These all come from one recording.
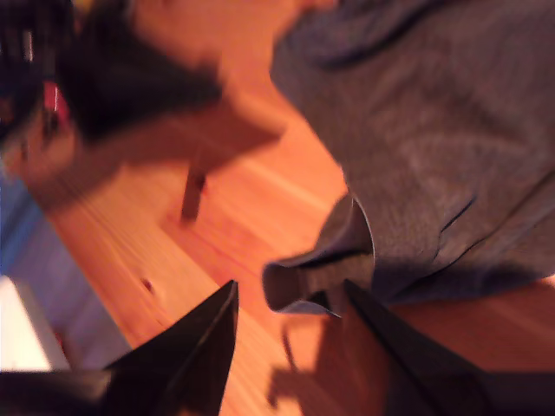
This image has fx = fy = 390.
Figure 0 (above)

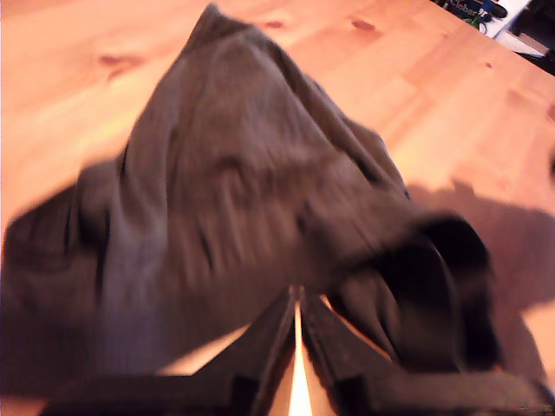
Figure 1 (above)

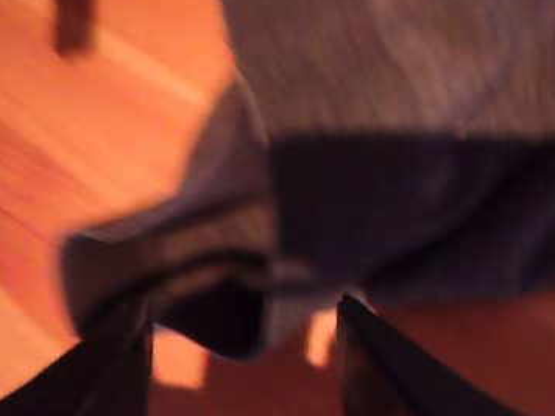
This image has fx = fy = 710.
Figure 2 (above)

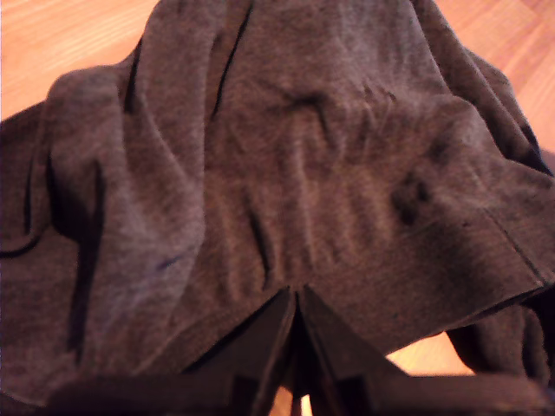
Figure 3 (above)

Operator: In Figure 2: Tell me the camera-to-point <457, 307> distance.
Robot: It's about 18.0 centimetres away.
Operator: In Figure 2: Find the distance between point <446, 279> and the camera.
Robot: 17.9 centimetres or so.
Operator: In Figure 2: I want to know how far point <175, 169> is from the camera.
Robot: Estimated at 22.0 centimetres.
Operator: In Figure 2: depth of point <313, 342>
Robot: About 19.4 centimetres.
